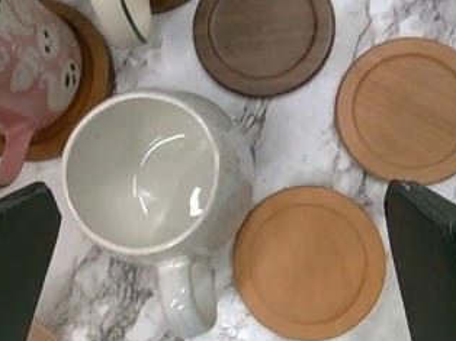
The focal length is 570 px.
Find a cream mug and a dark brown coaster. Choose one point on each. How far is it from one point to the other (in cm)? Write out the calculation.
Cream mug: at (157, 163), depth ≈ 34.5 cm
Dark brown coaster: at (263, 18), depth ≈ 36.0 cm
Gap across the image ≈ 11.1 cm
Depth gap = 36.0 − 34.5 = 1.5 cm
Straight-line distance = √(gap across the image² + depth gap²) = √(11.1² + 1.5²) = 11.2 cm
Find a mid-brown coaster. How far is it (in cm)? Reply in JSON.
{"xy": [411, 100], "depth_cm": 34.1}
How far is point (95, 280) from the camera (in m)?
0.36
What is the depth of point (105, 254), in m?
0.36
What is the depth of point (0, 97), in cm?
29.1
